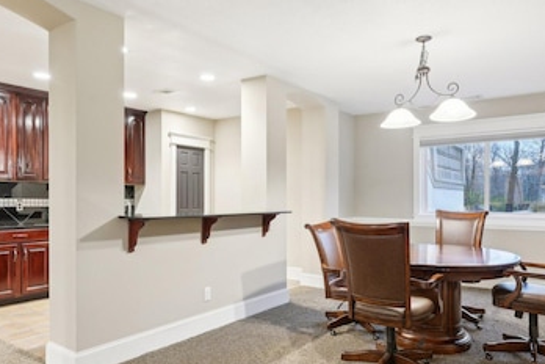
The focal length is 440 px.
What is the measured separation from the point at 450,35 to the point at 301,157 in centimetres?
282

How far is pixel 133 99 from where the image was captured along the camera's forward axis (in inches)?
225

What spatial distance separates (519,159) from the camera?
214 inches

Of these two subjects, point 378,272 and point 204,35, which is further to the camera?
point 204,35

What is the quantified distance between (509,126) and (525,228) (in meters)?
1.25

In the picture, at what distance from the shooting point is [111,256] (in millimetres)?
3016

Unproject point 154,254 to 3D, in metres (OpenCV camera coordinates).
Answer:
(-0.89, 0.55, 3.31)

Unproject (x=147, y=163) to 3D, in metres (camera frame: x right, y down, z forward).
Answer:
(-1.81, -0.25, 6.46)

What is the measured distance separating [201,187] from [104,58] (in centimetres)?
411

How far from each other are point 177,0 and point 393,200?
421 cm

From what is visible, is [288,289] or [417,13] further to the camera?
[288,289]

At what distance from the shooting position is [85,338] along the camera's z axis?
9.31 ft

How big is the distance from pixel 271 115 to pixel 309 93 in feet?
2.78

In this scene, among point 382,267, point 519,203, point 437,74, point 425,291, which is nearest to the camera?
point 382,267

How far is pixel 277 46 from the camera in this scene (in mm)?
3732

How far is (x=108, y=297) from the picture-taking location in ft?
9.80

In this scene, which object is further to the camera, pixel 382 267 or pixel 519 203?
pixel 519 203

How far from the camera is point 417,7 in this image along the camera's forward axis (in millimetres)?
2937

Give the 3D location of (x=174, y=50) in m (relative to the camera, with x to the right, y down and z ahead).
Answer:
(-0.84, -1.12, 3.82)

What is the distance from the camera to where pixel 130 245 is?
10.2 feet

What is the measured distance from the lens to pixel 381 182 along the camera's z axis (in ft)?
20.4

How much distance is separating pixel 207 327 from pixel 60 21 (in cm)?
255

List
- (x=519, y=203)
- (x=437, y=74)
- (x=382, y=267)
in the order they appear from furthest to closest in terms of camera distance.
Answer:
(x=519, y=203), (x=437, y=74), (x=382, y=267)
